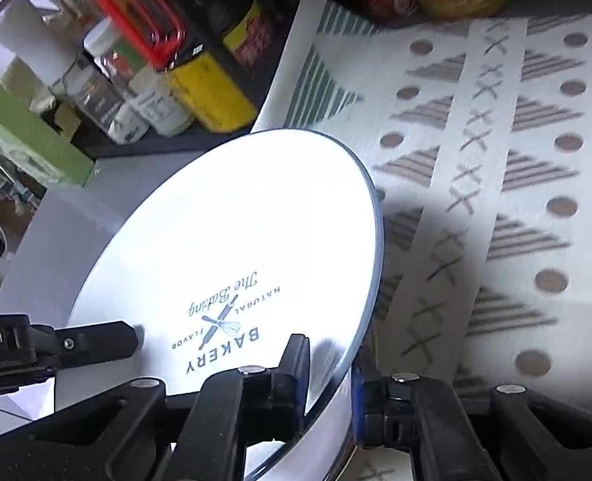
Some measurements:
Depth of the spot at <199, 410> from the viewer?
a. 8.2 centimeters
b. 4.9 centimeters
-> a.
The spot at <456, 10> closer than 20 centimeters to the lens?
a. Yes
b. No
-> b.
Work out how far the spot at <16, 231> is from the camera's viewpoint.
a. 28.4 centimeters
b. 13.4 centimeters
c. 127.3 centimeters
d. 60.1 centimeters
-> c.
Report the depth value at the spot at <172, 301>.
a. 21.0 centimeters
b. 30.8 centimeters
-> a.
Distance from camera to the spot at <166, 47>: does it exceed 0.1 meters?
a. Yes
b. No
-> a.
